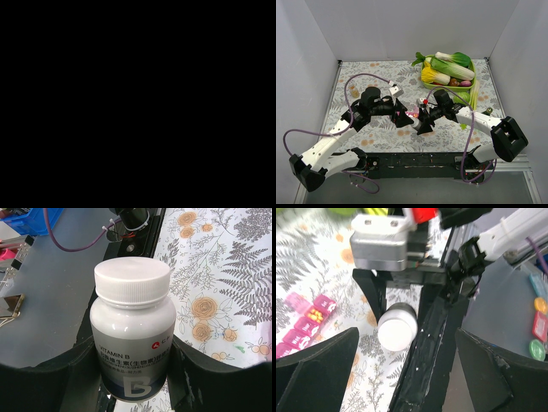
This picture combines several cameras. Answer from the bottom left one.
the white-capped vitamin bottle at (x=132, y=331) real-world length	9.0 centimeters.
the white-capped vitamin bottle at (x=132, y=331) width, estimated	4.5 centimeters.
the white-capped vitamin bottle at (x=132, y=331) distance from viewpoint	7.9 centimeters.
